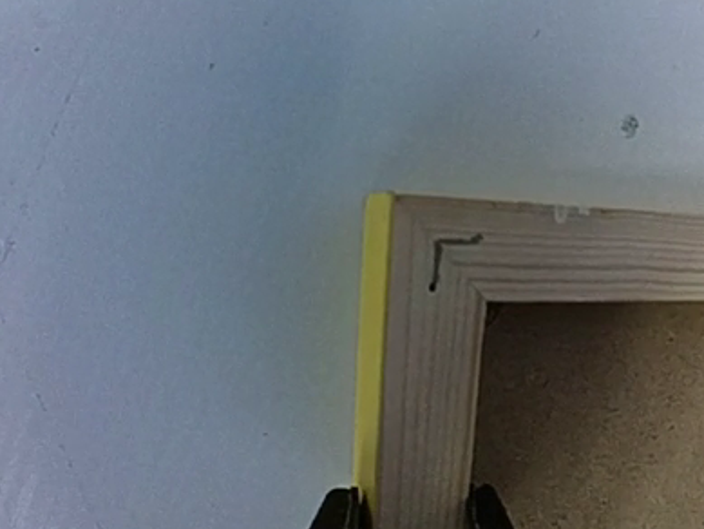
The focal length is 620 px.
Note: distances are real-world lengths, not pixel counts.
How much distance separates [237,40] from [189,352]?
0.05m

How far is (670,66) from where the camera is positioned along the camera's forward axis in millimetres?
106

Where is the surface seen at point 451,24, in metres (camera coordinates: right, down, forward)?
(0.017, -0.042, 0.100)

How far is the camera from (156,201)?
3.83 inches

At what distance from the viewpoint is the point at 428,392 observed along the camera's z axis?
8.8 cm

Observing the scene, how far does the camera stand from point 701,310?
104mm

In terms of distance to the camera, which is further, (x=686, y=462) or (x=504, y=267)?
(x=686, y=462)

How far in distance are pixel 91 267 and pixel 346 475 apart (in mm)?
56

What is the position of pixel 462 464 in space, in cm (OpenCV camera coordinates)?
(1.6, 3.1, 8.9)

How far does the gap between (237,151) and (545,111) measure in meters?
0.05

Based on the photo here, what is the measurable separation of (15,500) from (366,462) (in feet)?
0.22

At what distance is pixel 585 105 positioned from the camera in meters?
0.10

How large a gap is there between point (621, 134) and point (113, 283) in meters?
0.10

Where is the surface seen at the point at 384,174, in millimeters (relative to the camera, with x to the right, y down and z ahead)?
(5, -15, 101)

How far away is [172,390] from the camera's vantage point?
3.96 inches

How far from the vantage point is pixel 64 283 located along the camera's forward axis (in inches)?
3.80

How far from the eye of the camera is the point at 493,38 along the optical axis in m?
0.10

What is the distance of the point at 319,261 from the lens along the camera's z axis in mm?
101

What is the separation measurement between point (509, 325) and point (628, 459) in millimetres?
39
